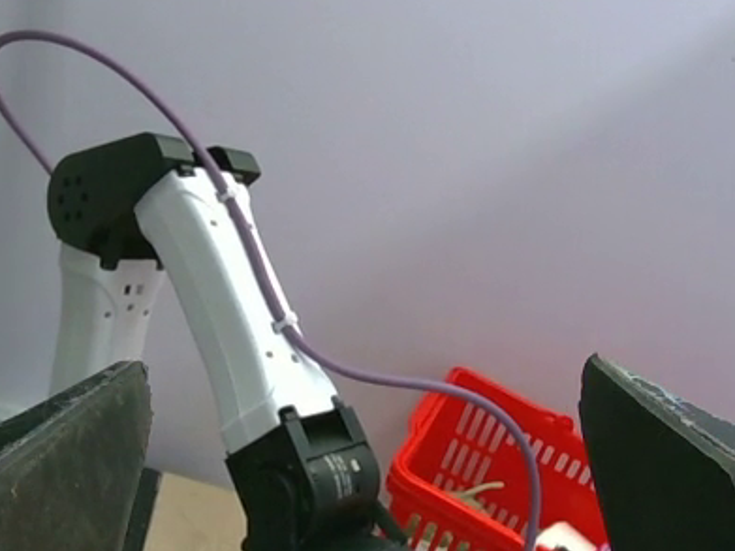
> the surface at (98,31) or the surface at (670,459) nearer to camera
The surface at (670,459).
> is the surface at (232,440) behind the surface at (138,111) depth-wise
No.
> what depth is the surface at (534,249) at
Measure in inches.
34.4 inches.
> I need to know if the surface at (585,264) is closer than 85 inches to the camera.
Yes.
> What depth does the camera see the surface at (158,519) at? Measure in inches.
31.7 inches.
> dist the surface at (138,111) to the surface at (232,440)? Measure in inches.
17.9 inches.
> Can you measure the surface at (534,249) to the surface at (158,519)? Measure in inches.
20.6 inches.
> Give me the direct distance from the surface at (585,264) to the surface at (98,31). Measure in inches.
23.5 inches.
